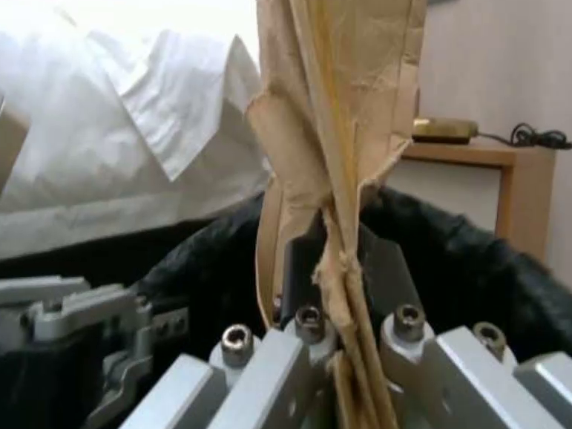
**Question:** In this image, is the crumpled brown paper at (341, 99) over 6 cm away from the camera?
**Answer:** yes

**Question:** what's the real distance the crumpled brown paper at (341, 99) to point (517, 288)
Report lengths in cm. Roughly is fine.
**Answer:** 14 cm

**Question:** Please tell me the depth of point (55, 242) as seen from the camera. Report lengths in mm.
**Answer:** 456 mm

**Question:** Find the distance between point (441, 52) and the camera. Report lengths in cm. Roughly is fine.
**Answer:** 83 cm

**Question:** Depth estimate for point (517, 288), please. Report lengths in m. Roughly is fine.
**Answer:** 0.18 m

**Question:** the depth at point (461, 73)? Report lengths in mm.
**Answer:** 805 mm

